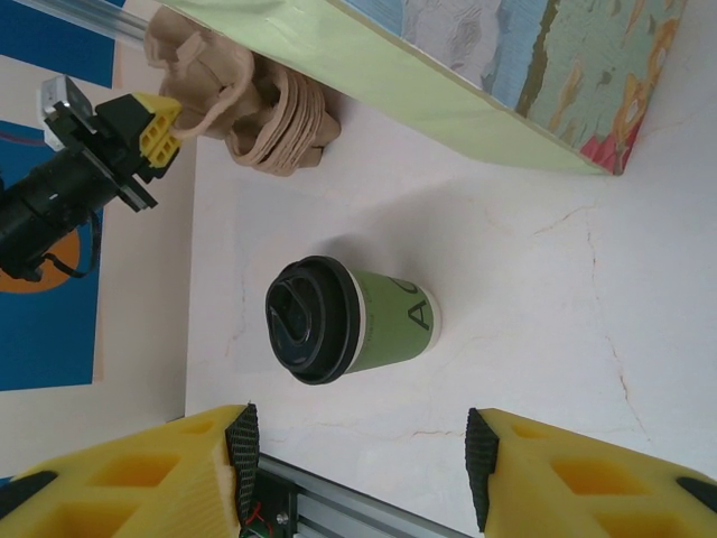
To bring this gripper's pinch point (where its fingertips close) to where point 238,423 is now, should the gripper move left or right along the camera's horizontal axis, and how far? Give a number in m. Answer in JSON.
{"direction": "left", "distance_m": 0.023}

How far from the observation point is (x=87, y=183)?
37.0 centimetres

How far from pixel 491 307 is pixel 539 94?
17.1cm

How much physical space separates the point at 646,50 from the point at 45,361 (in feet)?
2.702

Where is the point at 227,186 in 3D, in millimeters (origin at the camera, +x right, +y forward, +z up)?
(-199, 683, 128)

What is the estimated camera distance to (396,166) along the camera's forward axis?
411 millimetres

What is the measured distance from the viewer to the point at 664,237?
0.246 meters

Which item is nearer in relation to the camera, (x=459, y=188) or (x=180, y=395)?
(x=459, y=188)

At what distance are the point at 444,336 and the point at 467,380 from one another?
39 mm

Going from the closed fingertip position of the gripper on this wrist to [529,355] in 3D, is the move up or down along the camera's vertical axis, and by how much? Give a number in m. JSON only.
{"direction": "down", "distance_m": 0.026}

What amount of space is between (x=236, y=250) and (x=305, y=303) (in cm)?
37.8

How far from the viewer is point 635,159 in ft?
0.851

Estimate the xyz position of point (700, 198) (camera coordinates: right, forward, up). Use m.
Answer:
(0.186, 0.235, 0.038)

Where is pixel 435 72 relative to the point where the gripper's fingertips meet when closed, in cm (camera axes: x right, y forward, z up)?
(2.8, 6.8, 10.6)

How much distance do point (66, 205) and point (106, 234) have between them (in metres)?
0.437

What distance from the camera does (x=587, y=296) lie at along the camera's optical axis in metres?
0.274

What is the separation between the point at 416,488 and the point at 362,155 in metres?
0.312

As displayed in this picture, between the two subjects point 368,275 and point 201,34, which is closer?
point 368,275

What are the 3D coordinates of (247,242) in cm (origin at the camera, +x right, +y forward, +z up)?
(-15.4, 62.2, 3.7)

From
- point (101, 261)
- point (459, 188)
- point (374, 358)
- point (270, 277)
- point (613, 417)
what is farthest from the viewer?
point (101, 261)

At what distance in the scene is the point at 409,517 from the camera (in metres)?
0.367

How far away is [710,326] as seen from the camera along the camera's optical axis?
227mm

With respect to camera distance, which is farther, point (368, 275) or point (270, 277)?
point (270, 277)

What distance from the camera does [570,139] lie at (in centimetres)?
21.9

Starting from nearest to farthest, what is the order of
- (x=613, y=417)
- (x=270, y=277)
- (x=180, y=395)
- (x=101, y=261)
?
1. (x=613, y=417)
2. (x=270, y=277)
3. (x=101, y=261)
4. (x=180, y=395)

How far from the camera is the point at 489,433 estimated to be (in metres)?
0.079

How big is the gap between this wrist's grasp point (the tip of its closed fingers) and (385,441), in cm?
32.3
